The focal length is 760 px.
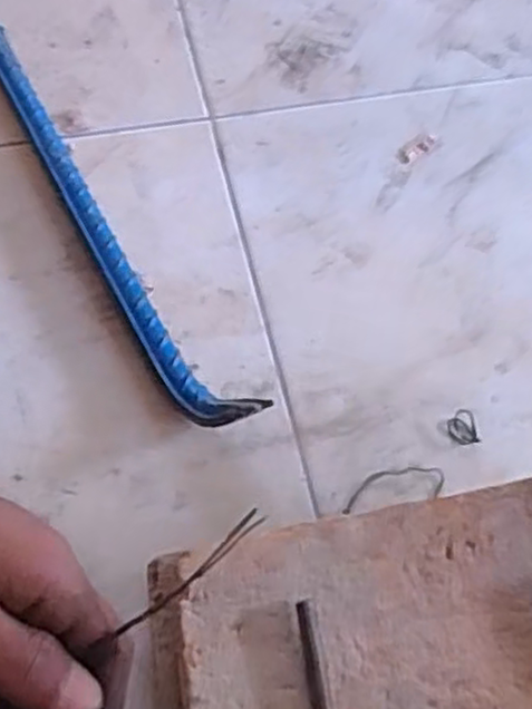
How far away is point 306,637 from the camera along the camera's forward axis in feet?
1.15

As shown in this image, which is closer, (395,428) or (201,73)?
(395,428)

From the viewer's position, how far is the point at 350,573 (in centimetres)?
36.9

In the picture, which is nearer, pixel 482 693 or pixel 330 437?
pixel 482 693

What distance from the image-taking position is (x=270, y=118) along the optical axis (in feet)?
1.89

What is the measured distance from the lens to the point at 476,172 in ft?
1.89

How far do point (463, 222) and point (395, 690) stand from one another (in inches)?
12.81

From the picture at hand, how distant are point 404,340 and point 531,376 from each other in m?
0.09

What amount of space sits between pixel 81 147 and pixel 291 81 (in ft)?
0.59

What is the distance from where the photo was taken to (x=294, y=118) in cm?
58.0

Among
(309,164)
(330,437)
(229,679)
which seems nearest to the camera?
(229,679)

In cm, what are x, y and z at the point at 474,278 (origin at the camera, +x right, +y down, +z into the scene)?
(14.6, -5.5, 54.1)

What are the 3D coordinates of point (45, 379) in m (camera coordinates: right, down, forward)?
(-0.139, 0.014, 0.484)

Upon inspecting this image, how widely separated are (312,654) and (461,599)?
0.07m

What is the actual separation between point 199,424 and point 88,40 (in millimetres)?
335

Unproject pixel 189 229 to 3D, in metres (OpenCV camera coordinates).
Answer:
(-0.055, -0.090, 0.536)

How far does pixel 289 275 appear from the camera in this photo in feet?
1.74

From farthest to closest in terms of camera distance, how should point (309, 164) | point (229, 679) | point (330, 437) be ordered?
point (309, 164) > point (330, 437) > point (229, 679)

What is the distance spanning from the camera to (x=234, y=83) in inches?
23.12

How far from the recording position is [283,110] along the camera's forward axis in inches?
22.89

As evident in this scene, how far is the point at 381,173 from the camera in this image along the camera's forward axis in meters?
0.57

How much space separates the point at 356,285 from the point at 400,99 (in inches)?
6.90

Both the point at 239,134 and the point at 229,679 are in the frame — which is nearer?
the point at 229,679
